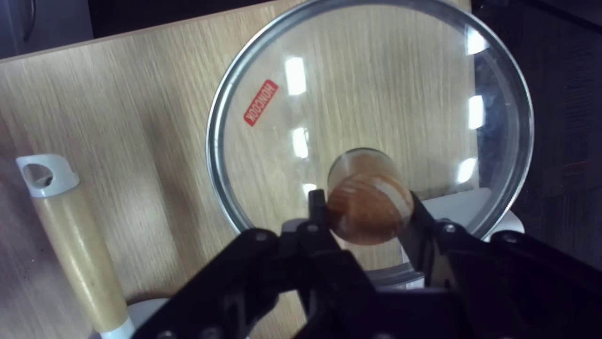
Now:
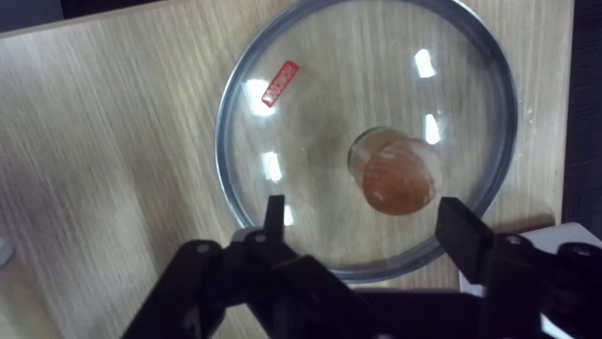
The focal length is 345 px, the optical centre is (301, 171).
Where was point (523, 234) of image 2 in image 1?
[446, 196]
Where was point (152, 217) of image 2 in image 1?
[165, 178]
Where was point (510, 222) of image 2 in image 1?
[437, 188]
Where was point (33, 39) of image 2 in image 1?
[87, 49]
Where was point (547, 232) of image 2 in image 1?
[466, 194]
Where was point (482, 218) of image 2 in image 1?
[416, 184]
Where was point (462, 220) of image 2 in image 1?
on the gripper
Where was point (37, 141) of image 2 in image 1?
[86, 120]
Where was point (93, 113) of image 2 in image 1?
[125, 101]
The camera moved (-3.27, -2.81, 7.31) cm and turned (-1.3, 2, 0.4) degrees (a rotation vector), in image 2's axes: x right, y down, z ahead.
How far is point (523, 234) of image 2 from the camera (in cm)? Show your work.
In image 1: (446, 196)
Lens distortion: small
Without the rotation = (446, 196) rotated by (1.3, -2, -0.4) degrees = (432, 187)
Disparity in x = 432 - 523 = -91 px
Pixels from centre = 432 - 301 = 131 px
Depth = (focal length * move right - pixels from centre * move ahead) / disparity = (345 * (-3.27) - 131 * 7.31) / (-91) = (-1128.15 - 957.61) / (-91) = -2085.76 / (-91) = 22.9 cm
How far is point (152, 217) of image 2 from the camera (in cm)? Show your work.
In image 1: (165, 178)
Lens distortion: small
Without the rotation = (165, 178) rotated by (1.3, -2, -0.4) degrees = (151, 171)
Disparity in y = 171 - 217 = -46 px
Pixels from centre = 171 - 171 = 0 px
Depth = (focal length * move down - pixels from centre * move ahead) / disparity = (345 * (-2.81) - 0 * 7.31) / (-46) = (-969.45 - 0) / (-46) = -969.45 / (-46) = 21.1 cm
